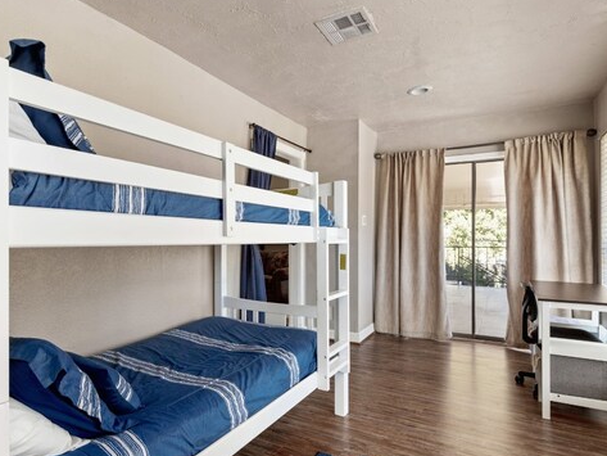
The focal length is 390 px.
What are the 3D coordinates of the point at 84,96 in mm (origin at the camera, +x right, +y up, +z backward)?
(-602, 359, -1019)

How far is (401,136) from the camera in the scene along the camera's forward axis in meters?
4.70

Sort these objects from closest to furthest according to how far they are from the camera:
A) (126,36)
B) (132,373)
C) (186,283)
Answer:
(132,373) → (126,36) → (186,283)

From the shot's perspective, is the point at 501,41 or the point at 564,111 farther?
the point at 564,111

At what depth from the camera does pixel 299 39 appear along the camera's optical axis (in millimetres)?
2518

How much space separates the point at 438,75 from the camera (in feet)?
10.4

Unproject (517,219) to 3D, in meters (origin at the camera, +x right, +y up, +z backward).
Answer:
(2.15, 0.10, -4.19)

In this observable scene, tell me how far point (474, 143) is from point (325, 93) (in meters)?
1.89

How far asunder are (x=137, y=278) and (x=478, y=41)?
2.67 m

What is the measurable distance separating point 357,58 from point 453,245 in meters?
2.71

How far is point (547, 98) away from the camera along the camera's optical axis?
377cm

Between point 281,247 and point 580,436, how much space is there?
3483 mm

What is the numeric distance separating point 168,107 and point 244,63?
2.17 ft

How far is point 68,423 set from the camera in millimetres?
1161

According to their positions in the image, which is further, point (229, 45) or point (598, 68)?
point (598, 68)

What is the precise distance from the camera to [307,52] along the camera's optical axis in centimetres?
270

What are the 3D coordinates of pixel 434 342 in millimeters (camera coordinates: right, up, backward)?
(1380, -1215, -4389)

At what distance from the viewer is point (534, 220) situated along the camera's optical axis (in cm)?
406

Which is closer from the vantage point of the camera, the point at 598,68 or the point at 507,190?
the point at 598,68

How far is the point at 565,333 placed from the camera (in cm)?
288

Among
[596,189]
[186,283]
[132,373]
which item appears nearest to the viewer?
[132,373]

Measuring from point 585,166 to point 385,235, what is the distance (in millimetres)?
1958

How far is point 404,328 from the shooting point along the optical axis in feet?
15.0
